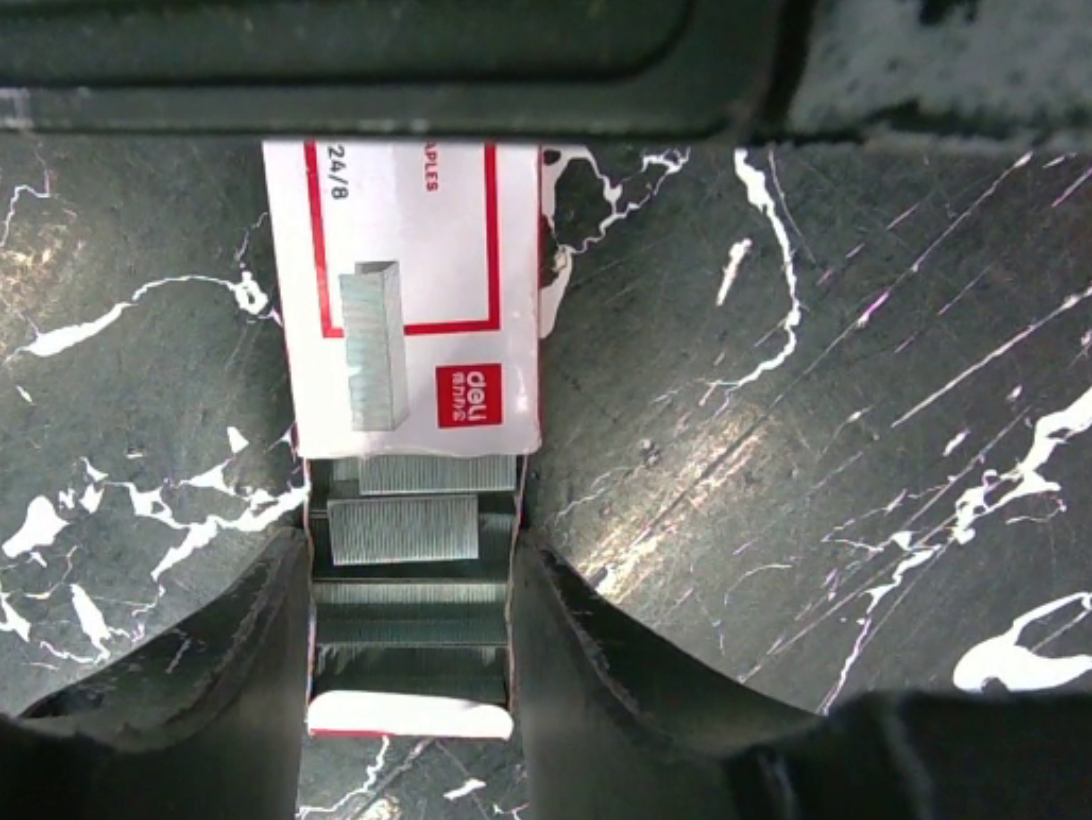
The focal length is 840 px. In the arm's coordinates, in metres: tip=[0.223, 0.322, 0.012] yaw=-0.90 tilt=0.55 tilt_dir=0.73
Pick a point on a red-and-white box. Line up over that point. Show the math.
Red-and-white box: at (449, 211)
Where the gripper would land: (417, 557)
Error right in the picture ≈ 0.006 m
Error up in the picture ≈ 0.060 m
Picture right, in the arm's axes = (cos(yaw), sin(yaw)) = (cos(-0.90), sin(-0.90)) = (0.622, -0.783)
Picture up, in the arm's axes = (-sin(yaw), cos(yaw)) = (0.783, 0.622)
Move = error right * picture right + error up * picture up = 0.006 * (0.622, -0.783) + 0.060 * (0.783, 0.622) = (0.051, 0.033) m
Target = tip + move = (0.223, 0.322) + (0.051, 0.033) = (0.274, 0.355) m
Length of the move = sqrt(0.051^2 + 0.033^2) = 0.061 m
Lined up already (within 0.02 m)? 0.061 >= 0.02, so no
